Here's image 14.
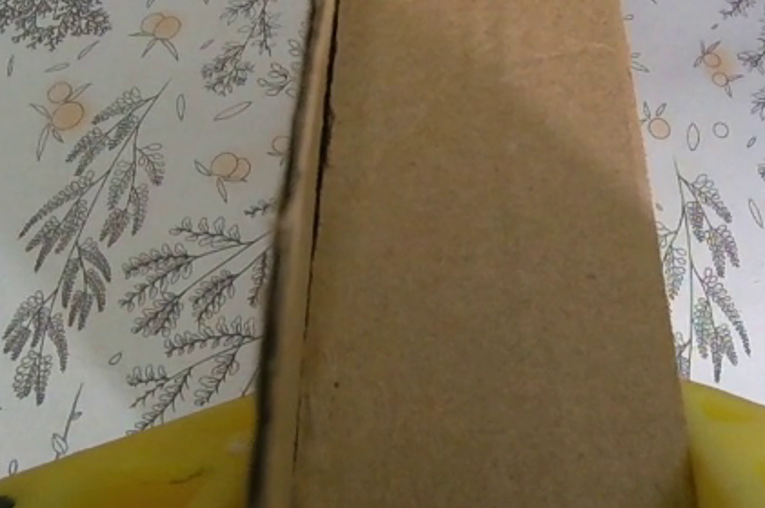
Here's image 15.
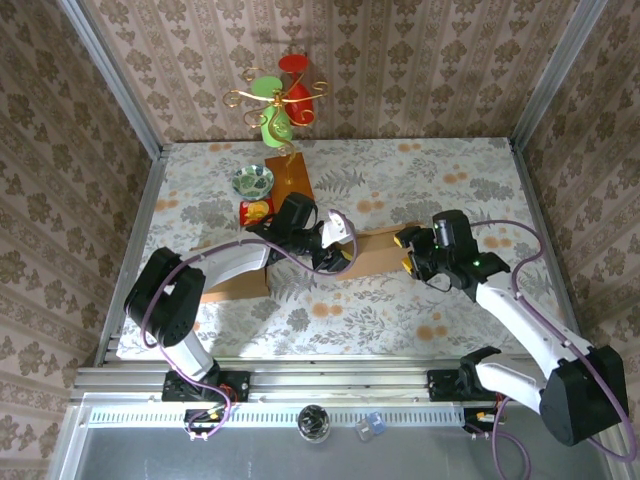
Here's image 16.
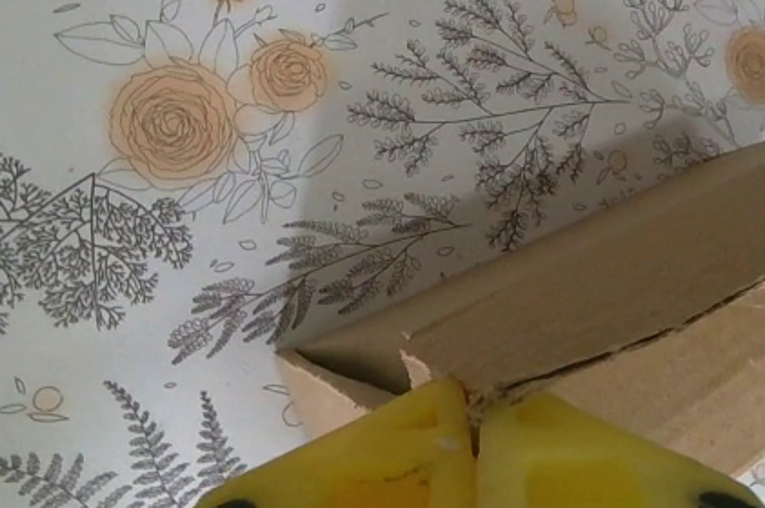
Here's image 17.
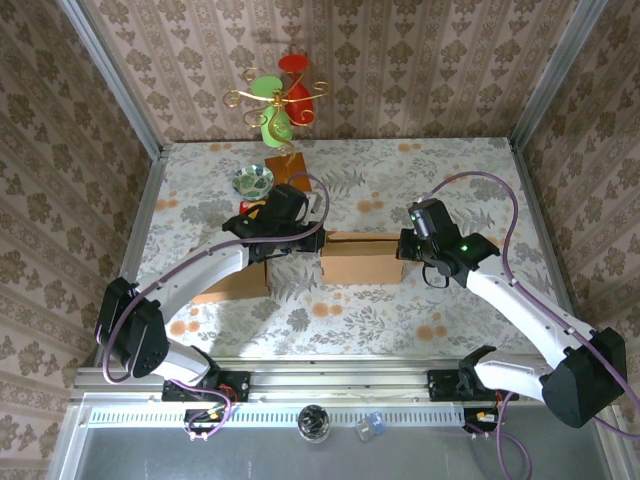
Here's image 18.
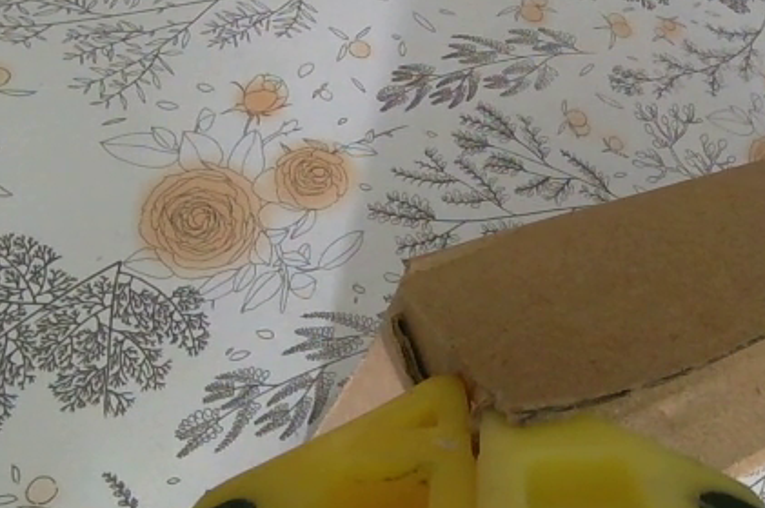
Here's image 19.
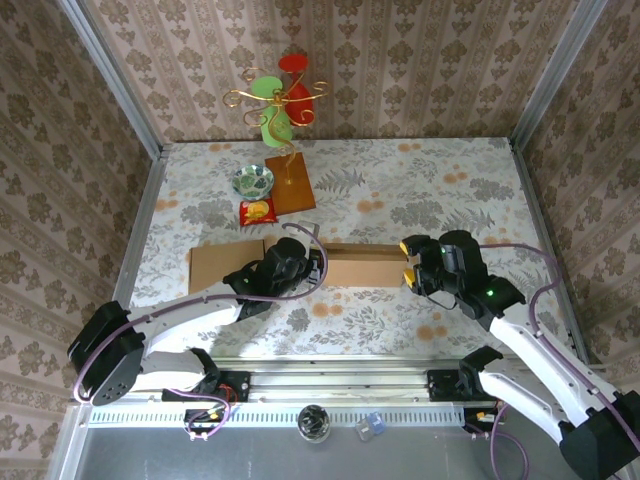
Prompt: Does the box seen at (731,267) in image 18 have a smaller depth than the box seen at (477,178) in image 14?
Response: No.

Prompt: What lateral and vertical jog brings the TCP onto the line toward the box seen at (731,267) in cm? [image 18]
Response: Right: 4.4 cm and up: 0.2 cm.

